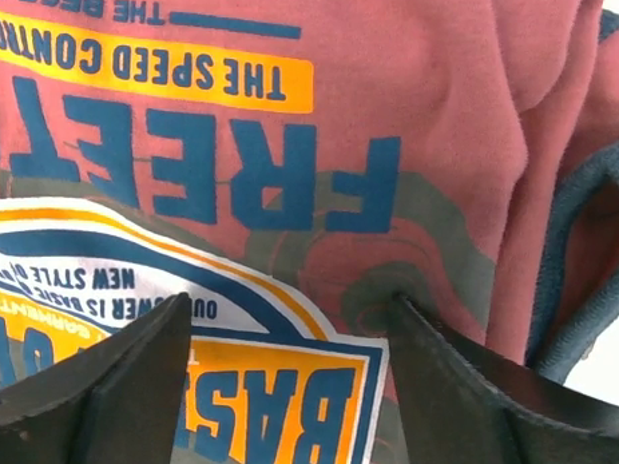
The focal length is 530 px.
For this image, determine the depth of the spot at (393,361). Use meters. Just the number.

0.145

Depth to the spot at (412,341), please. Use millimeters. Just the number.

121

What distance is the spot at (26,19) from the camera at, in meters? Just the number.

0.118

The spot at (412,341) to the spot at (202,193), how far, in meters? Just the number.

0.061

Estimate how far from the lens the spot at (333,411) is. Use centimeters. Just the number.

15.6

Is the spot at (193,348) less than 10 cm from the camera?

no

